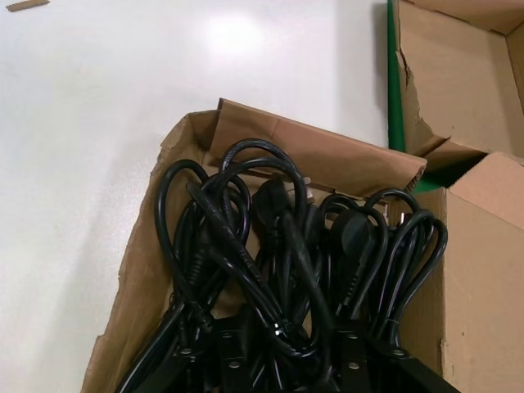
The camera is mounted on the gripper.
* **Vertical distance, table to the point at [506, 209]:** 1.2 inches.
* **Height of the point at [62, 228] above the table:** 0.0 inches.
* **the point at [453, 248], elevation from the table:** 1.4 inches.
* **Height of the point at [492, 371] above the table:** 1.1 inches.
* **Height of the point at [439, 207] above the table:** 1.4 inches.
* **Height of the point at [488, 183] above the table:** 1.8 inches.
